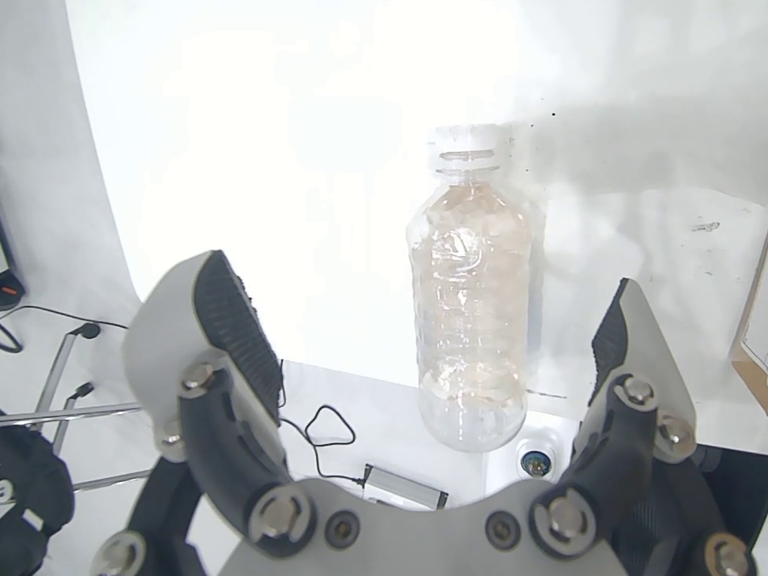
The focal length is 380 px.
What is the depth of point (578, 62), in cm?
18.6
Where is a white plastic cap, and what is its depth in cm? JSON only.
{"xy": [453, 156], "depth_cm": 18.1}
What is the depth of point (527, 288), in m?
0.211
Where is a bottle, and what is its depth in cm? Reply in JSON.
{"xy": [470, 238], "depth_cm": 19.2}
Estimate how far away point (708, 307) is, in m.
0.213
